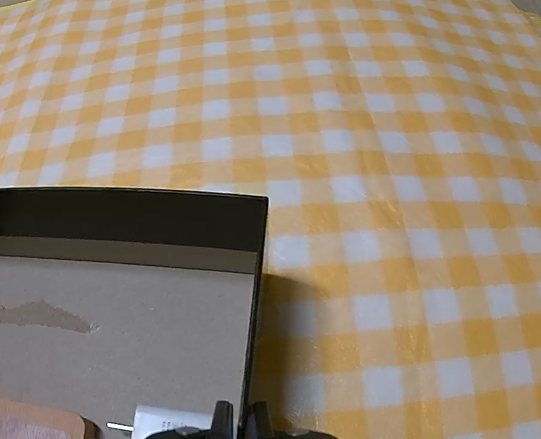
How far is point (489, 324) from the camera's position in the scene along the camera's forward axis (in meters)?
0.219

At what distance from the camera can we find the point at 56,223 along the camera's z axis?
0.214 m

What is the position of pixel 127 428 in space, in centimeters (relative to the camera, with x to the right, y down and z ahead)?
(-6.8, 9.8, 18.6)

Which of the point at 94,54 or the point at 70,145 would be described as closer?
the point at 70,145

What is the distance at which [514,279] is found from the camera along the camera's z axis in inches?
9.25

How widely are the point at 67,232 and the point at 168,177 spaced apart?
0.078 m

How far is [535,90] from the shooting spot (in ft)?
1.110

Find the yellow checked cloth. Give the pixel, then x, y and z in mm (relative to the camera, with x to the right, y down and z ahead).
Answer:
(413, 186), at (90, -23, 270)

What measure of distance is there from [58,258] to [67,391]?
8.1 cm

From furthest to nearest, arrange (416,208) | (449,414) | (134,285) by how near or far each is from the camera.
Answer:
(416,208) > (134,285) > (449,414)

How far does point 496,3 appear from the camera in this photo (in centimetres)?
41.9

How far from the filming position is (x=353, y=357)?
0.211m

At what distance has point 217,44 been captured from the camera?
355mm

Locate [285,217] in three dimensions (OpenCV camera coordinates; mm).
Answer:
(9, -1, 257)

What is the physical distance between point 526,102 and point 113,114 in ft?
1.098

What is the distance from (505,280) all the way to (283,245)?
13.3cm

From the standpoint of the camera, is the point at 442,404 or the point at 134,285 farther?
the point at 134,285

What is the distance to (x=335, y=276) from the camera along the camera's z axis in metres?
0.236
